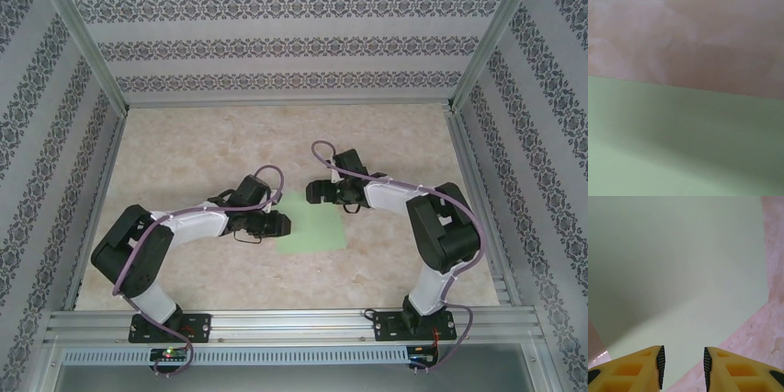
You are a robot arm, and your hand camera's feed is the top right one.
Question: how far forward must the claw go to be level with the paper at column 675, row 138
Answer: 3 cm

